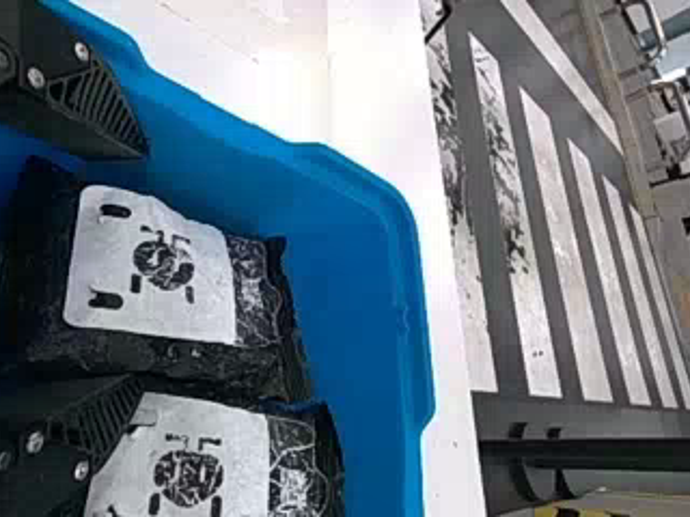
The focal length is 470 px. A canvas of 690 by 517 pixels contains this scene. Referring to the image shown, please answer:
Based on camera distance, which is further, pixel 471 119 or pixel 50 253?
pixel 471 119

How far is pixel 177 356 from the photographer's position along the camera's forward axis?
171 millimetres

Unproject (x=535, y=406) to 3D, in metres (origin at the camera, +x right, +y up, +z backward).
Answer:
(0.893, -0.697, -2.276)

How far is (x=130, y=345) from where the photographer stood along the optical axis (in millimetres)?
156

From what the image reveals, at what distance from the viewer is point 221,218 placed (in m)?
0.245

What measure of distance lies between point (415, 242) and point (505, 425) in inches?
78.26

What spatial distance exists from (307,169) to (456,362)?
0.248m

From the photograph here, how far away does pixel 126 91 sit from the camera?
161 millimetres

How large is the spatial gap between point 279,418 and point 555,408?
2554mm

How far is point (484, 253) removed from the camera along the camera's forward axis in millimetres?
2302

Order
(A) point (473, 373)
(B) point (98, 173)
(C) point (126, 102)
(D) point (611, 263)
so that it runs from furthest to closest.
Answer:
(D) point (611, 263) → (A) point (473, 373) → (B) point (98, 173) → (C) point (126, 102)

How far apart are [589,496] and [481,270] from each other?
1.114 meters

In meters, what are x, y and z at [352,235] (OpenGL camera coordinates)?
(0.004, 0.013, -0.260)

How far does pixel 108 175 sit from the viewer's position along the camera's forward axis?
200mm

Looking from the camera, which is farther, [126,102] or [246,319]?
[246,319]

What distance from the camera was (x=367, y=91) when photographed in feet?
1.349

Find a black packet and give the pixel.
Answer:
[152,263]

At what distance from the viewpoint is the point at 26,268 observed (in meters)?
0.161
